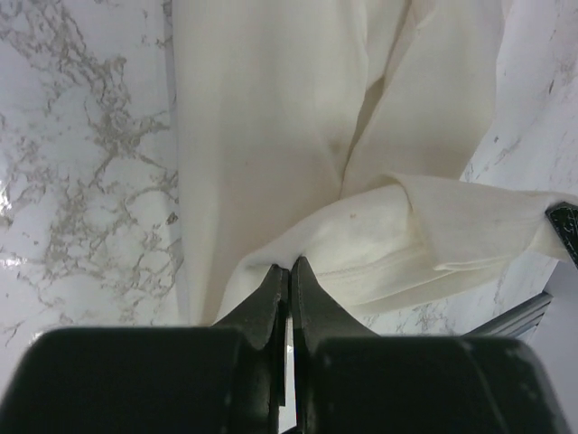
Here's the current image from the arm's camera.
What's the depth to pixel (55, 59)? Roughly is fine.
14 cm.
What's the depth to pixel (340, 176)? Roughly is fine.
24 cm.
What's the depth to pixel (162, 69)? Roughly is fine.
16 cm.
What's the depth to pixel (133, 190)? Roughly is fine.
18 cm.
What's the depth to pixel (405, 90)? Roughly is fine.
23 cm.
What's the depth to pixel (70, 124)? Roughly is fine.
15 cm.
